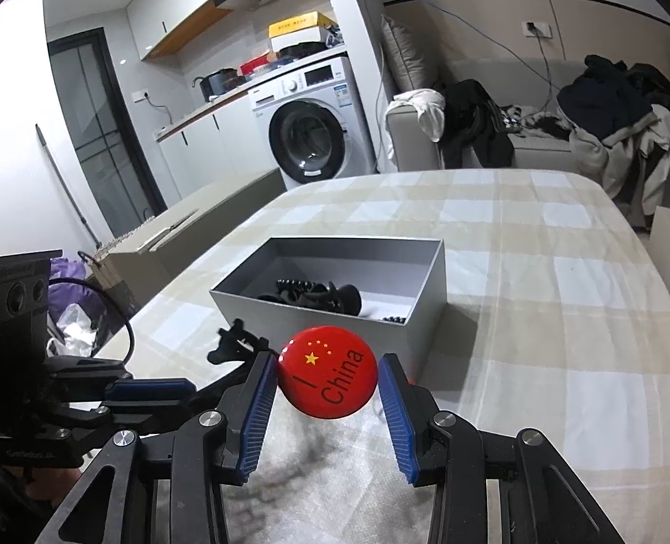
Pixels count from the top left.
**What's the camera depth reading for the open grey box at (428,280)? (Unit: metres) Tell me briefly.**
That's 0.192 m.

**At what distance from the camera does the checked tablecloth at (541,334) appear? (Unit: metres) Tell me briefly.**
0.191 m.

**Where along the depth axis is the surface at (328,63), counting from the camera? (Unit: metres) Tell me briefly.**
Its depth is about 1.177 m.

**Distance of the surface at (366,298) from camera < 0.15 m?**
no

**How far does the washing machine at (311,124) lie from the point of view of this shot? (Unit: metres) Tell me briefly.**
It's 1.433 m away.

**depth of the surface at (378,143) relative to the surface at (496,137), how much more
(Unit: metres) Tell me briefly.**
Estimated 0.408 m.

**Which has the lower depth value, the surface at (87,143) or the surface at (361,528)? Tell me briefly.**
The surface at (361,528), by the look of it.

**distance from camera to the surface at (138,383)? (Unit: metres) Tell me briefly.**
0.138 m from the camera.

